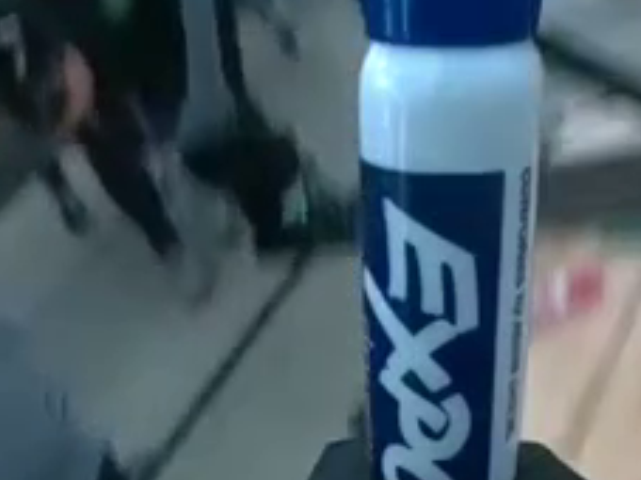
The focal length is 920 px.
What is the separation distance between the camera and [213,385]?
2.43 meters

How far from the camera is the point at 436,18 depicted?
0.07 m

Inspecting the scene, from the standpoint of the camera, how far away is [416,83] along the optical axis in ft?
0.24

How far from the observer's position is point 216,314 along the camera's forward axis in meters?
2.73

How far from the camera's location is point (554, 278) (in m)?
0.67

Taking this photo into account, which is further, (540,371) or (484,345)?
(540,371)

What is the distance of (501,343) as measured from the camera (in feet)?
0.27

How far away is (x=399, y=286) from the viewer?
7.9cm

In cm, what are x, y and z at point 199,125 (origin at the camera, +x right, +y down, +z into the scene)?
(-10.9, -10.1, 84.1)

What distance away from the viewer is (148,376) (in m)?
2.63

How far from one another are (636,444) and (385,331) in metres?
0.47

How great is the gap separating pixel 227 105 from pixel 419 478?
778mm

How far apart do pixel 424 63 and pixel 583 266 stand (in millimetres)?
616

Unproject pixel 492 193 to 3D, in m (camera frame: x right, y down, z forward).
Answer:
(0.014, -0.004, 0.076)

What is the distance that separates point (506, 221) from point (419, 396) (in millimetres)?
18

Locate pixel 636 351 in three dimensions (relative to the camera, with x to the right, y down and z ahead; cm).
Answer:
(19.8, 7.0, 56.3)

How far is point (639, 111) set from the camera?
24.04 inches

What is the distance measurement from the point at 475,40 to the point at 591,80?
572 mm
